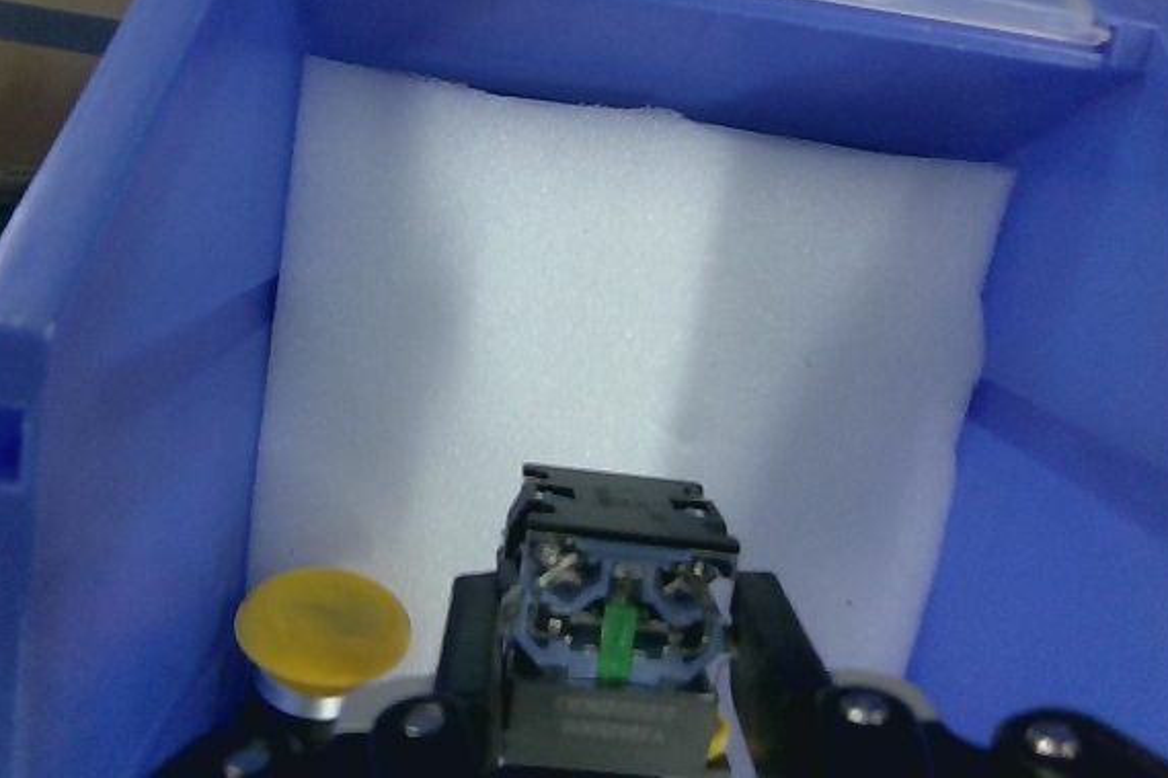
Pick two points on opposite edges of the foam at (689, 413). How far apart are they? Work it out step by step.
Real size ≈ 16.7 cm
Edge pixels: (273, 352), (951, 452)
Size in pixels = sqrt((951 - 273)^2 + (452 - 352)^2) = 685 px
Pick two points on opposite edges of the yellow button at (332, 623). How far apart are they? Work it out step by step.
Real size ≈ 3.3 cm
Edge pixels: (255, 662), (391, 594)
Size in pixels = sqrt((391 - 255)^2 + (662 - 594)^2) = 152 px
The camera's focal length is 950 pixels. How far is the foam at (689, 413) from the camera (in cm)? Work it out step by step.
Distance from the camera = focal length * real size / size in pixels = 950 * 16.7 / 685 = 23.2 cm
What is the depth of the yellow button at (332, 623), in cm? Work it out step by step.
Distance from the camera = focal length * real size / size in pixels = 950 * 3.3 / 152 = 20.6 cm
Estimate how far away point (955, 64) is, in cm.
19.4
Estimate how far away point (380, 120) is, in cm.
21.9
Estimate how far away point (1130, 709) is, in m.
0.17
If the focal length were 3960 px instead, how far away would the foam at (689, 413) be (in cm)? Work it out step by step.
Distance from the camera = focal length * real size / size in pixels = 3960 * 16.7 / 685 = 96.5 cm
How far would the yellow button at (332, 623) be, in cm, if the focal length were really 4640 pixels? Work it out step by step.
Distance from the camera = focal length * real size / size in pixels = 4640 * 3.3 / 152 = 100.7 cm
